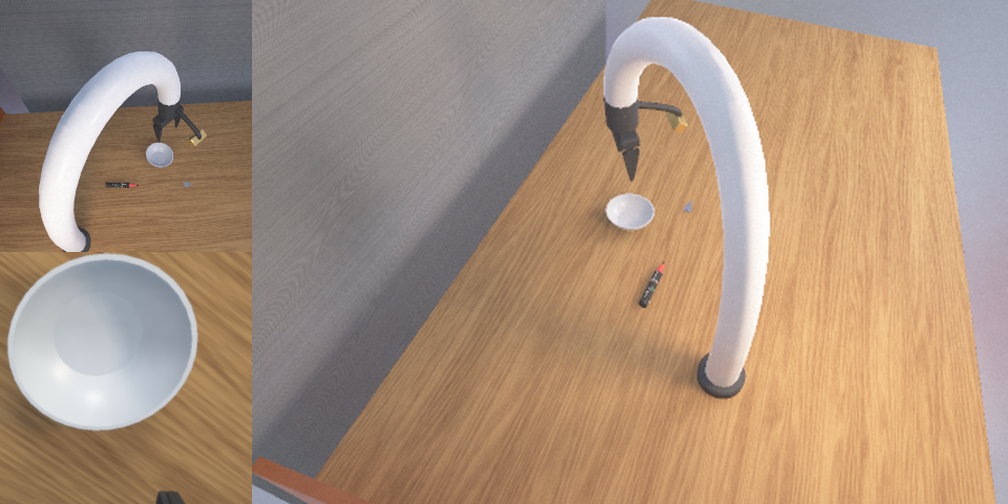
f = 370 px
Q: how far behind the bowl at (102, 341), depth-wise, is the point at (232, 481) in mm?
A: 75
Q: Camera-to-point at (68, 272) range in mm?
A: 216
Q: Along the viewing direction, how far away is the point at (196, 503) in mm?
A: 341
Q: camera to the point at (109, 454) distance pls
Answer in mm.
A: 307
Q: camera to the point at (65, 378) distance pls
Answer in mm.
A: 262
